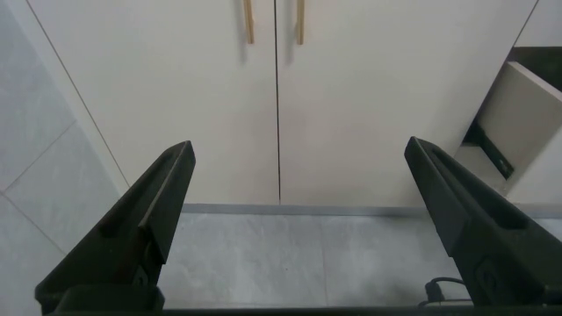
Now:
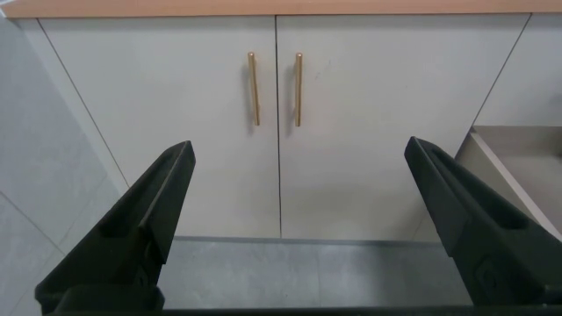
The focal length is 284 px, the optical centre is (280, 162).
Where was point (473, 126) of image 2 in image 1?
[510, 52]
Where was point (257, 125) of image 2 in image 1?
[251, 43]
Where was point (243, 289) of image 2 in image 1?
[237, 262]
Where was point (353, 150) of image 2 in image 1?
[365, 85]
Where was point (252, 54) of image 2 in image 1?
out of view
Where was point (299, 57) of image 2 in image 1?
out of view
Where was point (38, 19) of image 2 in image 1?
out of view
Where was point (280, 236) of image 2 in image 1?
[279, 203]
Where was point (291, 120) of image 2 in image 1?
[292, 41]
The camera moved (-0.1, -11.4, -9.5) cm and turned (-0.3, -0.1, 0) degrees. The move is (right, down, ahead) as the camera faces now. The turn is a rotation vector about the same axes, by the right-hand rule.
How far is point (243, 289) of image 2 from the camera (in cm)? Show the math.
In image 1: (237, 262)
Lens distortion: small
With the camera's turn undone = (237, 262) rotated by (0.3, 0.1, 0) degrees = (238, 260)
Parallax in y = 260 - 289 = -29 px
Pixels from centre = 260 - 162 = 98 px
Depth = (focal length · move down - pixels from centre · move ahead) / parallax = (284 · (-11.4) - 98 · (-9.5)) / (-29) = (-3237.6 - (-931)) / (-29) = -2306.6 / (-29) = 79.5 cm
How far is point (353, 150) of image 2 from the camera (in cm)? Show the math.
In image 1: (365, 85)
Lens distortion: small
With the camera's turn undone = (365, 85) rotated by (0.3, 0.1, 0) degrees = (366, 83)
Parallax in y = 83 - 150 = -67 px
Pixels from centre = 83 - 162 = -79 px
Depth = (focal length · move down - pixels from centre · move ahead) / parallax = (284 · (-11.4) - (-79) · (-9.5)) / (-67) = (-3237.6 - 750.5) / (-67) = -3988.1 / (-67) = 59.5 cm
